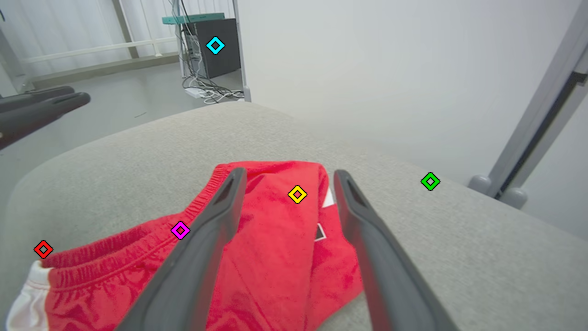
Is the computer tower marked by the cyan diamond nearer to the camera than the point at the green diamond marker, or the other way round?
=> the point at the green diamond marker
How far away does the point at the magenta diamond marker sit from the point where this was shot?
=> 217 mm
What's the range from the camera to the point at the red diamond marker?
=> 223 mm
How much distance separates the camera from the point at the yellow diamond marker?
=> 200 mm
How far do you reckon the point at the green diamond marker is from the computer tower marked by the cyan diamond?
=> 2221 mm
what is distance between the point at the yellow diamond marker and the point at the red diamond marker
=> 277 mm
